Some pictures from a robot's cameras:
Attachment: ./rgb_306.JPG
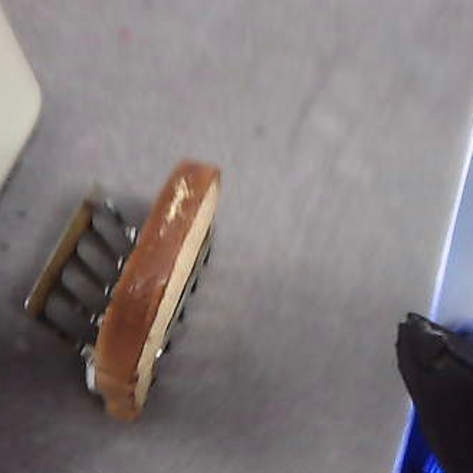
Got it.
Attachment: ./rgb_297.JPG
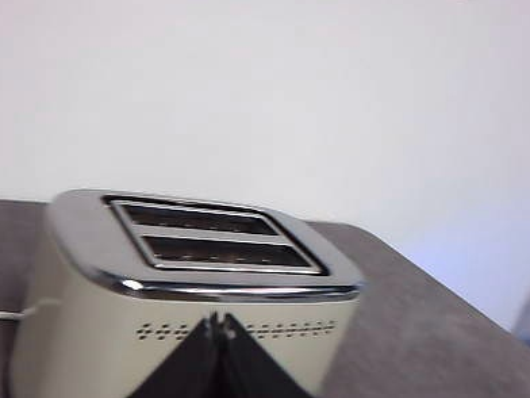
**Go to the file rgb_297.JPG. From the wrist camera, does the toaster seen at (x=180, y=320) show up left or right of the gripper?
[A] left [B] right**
[A] left

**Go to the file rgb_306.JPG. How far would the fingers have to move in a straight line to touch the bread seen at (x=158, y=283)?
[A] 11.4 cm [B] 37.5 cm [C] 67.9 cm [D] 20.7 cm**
[A] 11.4 cm

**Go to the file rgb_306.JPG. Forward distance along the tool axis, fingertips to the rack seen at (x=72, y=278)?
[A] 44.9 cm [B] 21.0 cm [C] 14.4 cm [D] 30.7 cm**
[B] 21.0 cm

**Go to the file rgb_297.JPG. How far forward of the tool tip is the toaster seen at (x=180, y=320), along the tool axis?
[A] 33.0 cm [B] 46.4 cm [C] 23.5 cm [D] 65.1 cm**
[C] 23.5 cm

